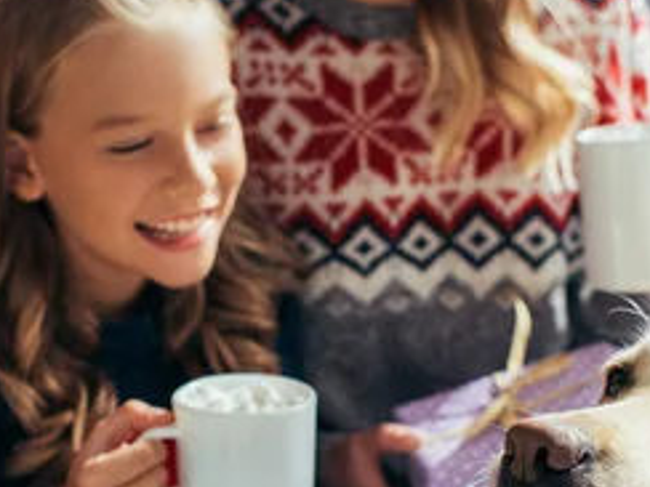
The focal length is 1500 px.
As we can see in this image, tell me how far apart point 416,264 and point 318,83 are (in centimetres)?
22

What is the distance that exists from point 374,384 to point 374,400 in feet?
0.06

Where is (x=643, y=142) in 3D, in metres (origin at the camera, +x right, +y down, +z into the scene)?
(0.29, -0.09, 1.38)

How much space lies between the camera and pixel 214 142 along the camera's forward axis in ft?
4.67

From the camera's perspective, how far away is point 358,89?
1619mm

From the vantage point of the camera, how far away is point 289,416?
3.74 feet

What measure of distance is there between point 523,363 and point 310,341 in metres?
0.23

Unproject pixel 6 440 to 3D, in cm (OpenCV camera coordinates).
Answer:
(-29, 18, 137)

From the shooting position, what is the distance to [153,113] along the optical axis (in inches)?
54.4

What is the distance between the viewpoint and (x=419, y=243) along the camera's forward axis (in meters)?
1.61

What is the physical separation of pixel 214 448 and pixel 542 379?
1.33ft

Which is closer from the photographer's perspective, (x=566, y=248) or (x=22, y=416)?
(x=22, y=416)

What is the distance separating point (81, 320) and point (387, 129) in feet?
1.29

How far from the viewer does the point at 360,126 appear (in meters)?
1.61

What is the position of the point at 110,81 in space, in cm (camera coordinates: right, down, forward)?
(-20, -15, 139)

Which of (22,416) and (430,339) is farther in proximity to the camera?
(430,339)

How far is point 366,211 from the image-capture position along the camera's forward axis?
1.60 metres

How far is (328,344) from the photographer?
1600 mm

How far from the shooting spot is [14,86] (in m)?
1.45

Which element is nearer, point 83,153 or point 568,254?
point 83,153

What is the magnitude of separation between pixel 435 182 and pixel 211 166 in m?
0.30
